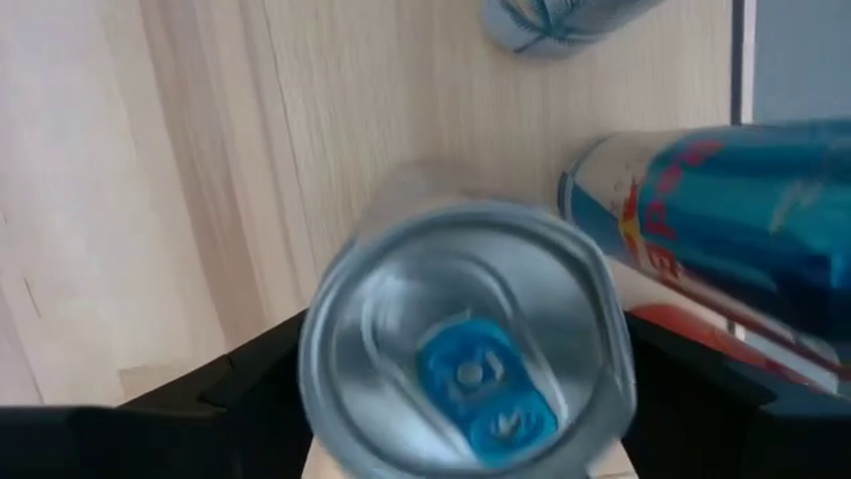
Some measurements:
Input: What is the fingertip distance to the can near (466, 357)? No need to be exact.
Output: around 4 centimetres
